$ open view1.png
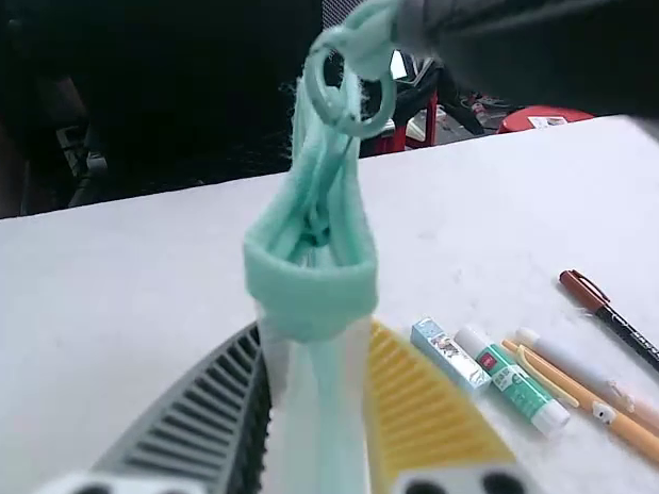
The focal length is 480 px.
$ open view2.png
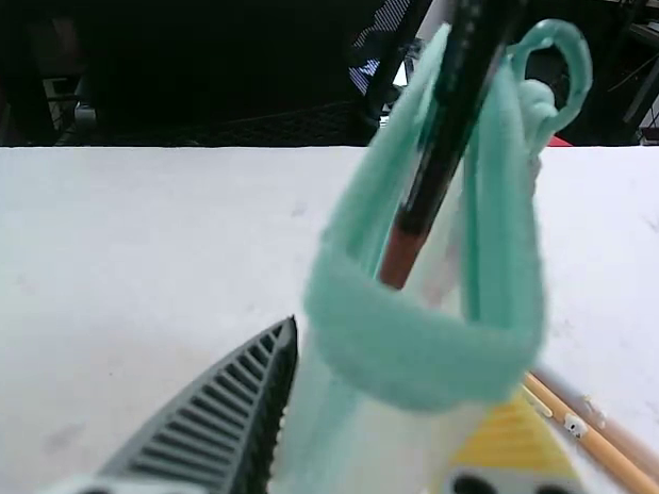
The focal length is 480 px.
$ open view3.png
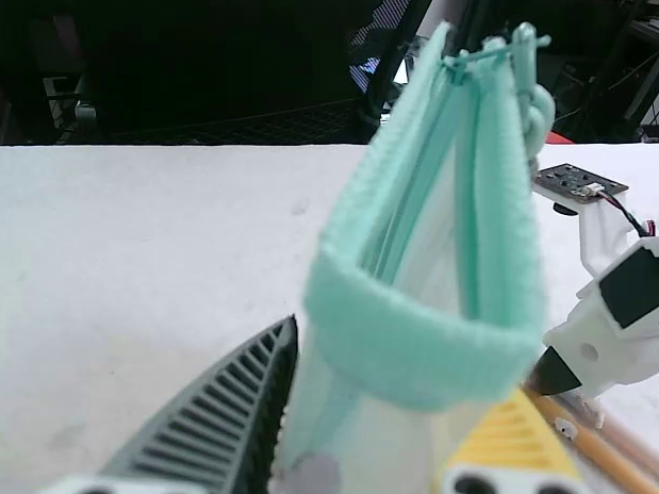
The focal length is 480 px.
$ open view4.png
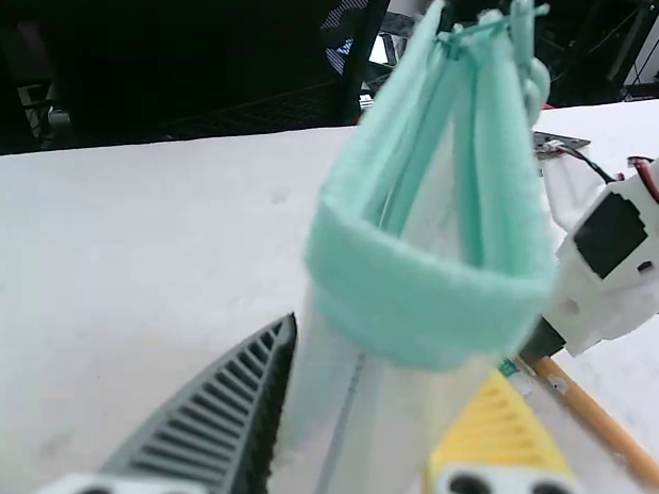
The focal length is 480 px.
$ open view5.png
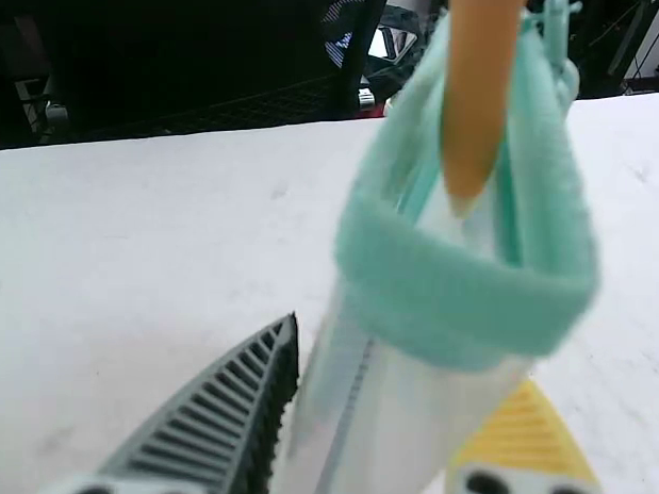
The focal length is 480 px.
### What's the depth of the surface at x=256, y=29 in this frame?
630 millimetres

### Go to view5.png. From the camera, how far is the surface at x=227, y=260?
315 millimetres

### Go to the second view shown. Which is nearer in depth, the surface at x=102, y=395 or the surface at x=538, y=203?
the surface at x=102, y=395

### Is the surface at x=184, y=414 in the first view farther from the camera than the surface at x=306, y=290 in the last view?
no

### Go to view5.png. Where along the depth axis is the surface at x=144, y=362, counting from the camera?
259 millimetres

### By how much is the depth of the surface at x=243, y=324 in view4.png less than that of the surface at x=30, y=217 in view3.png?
43 millimetres

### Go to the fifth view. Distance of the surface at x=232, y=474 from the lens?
82 millimetres

